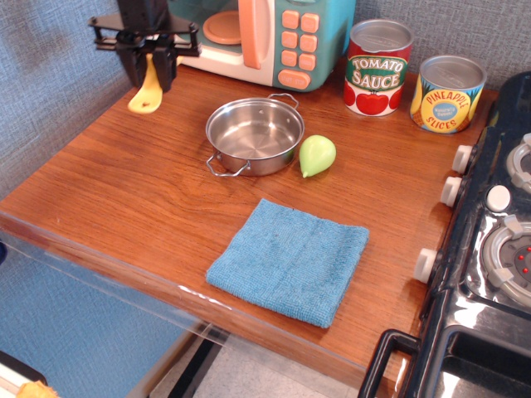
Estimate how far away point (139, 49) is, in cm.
47.3
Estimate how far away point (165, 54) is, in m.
0.461
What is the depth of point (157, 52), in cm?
46.1
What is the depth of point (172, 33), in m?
0.450
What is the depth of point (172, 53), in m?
0.470
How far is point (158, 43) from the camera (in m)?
0.469
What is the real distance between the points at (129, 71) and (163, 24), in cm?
5.9
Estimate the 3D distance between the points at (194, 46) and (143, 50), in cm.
5.0
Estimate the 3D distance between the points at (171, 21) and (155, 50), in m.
0.031
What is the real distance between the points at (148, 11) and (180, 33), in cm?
3.2
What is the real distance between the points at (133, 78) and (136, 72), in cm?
0.8
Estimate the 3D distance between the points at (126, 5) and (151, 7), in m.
0.021
